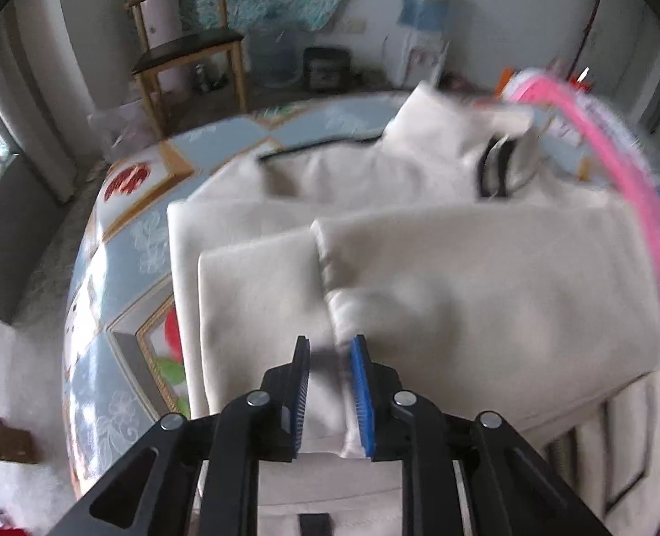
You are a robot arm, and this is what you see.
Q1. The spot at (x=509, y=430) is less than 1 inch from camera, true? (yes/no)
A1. No

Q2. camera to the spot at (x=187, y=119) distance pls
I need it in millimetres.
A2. Around 1052 millimetres

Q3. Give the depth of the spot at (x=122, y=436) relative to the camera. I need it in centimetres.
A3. Around 11.2 centimetres

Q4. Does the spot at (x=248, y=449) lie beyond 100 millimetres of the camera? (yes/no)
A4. No

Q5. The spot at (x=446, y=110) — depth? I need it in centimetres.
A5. Around 18.7 centimetres

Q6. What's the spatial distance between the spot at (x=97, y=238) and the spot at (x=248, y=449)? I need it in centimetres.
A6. Around 23.9 centimetres

